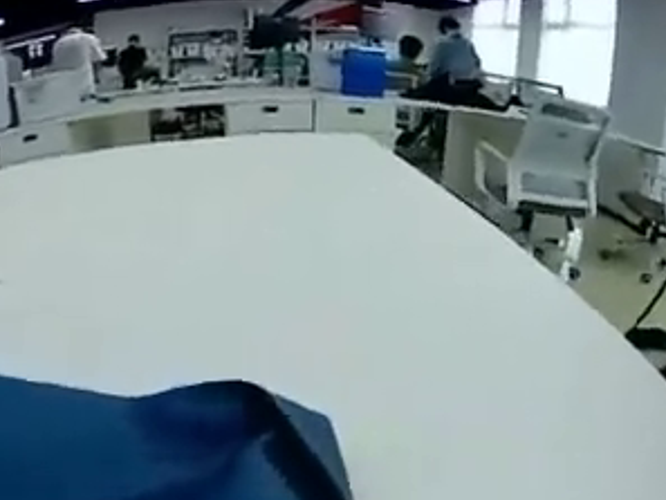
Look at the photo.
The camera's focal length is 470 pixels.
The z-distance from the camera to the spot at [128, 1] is 5.42 metres.
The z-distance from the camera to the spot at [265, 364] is 0.24 metres.
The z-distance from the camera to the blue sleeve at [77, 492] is 0.15 metres.
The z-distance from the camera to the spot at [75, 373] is 0.23 metres.
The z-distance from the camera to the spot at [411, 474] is 0.18 metres.
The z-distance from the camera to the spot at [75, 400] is 0.20 metres.
